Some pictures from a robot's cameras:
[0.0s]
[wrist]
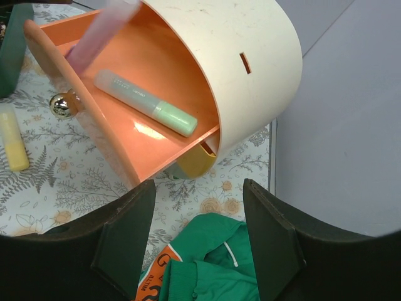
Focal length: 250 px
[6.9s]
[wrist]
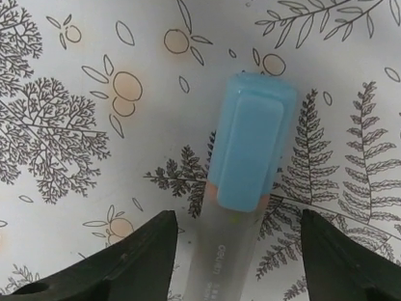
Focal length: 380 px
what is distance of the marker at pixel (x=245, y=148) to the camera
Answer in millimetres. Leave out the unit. 122
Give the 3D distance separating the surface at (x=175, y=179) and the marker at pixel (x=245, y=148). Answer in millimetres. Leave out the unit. 39
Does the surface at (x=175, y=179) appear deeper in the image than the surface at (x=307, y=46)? yep
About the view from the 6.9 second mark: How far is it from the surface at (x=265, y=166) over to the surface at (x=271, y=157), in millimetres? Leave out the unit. 3
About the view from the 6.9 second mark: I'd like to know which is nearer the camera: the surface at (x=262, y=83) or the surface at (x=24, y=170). surface at (x=262, y=83)
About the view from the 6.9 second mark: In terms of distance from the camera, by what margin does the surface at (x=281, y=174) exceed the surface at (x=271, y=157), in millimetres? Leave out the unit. 21
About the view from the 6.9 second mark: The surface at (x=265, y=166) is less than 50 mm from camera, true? nope
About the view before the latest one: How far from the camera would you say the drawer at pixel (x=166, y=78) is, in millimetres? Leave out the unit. 292
